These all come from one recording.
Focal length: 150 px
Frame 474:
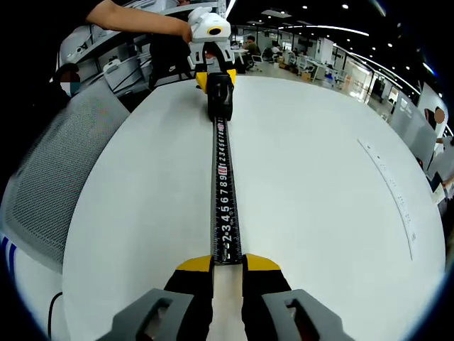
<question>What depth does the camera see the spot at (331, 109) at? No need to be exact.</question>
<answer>33 centimeters.</answer>
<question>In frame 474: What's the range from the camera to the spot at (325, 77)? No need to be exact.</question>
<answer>296 centimeters.</answer>
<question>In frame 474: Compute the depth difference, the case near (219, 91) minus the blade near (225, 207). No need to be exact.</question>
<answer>8 centimeters.</answer>
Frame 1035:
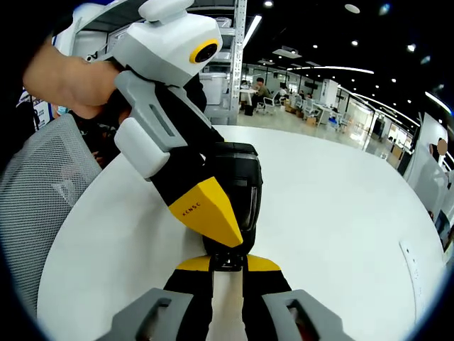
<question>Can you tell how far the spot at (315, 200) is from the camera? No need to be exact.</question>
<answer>20 centimeters.</answer>
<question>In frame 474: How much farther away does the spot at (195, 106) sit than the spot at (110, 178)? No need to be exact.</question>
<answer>13 centimeters.</answer>
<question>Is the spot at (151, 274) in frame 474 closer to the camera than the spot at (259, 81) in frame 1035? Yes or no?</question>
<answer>Yes.</answer>
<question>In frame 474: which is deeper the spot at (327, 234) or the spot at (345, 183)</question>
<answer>The spot at (345, 183).</answer>
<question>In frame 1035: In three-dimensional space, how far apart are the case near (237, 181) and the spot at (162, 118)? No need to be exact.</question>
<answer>7 centimeters.</answer>
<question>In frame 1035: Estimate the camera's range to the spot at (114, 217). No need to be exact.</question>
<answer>15 centimeters.</answer>
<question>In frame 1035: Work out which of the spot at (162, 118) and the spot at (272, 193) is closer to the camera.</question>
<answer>The spot at (162, 118).</answer>
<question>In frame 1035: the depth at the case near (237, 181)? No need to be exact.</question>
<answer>9 centimeters.</answer>
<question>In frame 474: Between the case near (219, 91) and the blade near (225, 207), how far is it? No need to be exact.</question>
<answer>20 centimeters.</answer>
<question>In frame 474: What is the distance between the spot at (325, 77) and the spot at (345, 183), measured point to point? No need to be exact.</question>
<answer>496 centimeters.</answer>
